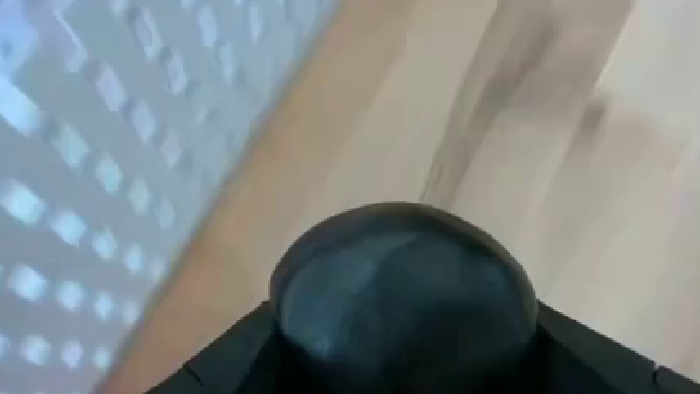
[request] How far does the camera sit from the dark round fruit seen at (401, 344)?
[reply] That's 8.4 centimeters.
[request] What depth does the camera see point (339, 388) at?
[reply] 8.5 centimeters or so.
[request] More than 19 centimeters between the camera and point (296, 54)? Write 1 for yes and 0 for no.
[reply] 1
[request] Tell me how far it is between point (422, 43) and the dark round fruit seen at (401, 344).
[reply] Just about 19.4 centimeters.
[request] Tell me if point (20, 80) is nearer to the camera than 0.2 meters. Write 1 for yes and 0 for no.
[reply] 1
